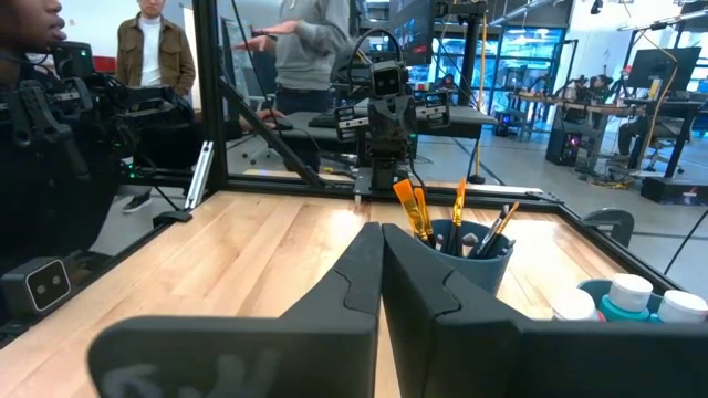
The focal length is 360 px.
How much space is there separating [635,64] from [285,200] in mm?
4551

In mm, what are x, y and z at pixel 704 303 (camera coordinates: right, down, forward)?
(270, 79, 272)

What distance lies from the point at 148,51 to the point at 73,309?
93.43 inches

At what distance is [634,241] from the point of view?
256.7 centimetres

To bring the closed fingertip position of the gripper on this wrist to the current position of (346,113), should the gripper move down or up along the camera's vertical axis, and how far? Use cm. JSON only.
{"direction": "up", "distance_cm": 16.1}

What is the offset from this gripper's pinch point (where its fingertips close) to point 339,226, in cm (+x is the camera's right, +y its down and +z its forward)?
(-3.2, 2.6, 52.2)

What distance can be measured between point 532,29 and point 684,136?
2.222 metres

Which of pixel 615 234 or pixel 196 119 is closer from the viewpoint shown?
pixel 615 234

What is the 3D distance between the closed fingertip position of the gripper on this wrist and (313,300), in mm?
49

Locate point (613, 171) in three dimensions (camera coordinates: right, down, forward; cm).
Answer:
(292.7, -32.3, 395.5)

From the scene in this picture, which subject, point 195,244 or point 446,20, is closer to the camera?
point 195,244

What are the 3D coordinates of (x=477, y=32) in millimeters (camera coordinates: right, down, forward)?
(481, -643, 1357)

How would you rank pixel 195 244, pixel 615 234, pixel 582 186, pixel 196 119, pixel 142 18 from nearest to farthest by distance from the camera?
pixel 195 244
pixel 615 234
pixel 196 119
pixel 142 18
pixel 582 186

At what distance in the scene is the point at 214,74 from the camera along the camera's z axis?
2.274 feet

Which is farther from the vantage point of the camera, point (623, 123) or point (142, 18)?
point (623, 123)

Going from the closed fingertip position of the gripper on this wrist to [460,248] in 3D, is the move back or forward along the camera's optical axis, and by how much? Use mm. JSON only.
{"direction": "forward", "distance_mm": 220}

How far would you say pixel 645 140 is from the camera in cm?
370.7

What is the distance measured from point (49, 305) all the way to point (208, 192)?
15.91 inches

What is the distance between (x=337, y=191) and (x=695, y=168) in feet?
16.408

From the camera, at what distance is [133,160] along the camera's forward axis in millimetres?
812

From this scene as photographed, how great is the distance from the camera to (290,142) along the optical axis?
3.727 ft

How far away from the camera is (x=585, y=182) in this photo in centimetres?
391.2

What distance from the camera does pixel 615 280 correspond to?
0.304 meters

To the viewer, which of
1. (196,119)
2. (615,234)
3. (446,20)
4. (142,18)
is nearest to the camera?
(615,234)

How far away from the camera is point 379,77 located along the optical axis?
57.1cm

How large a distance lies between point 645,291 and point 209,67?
2.397 feet

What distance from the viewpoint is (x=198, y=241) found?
1.797ft
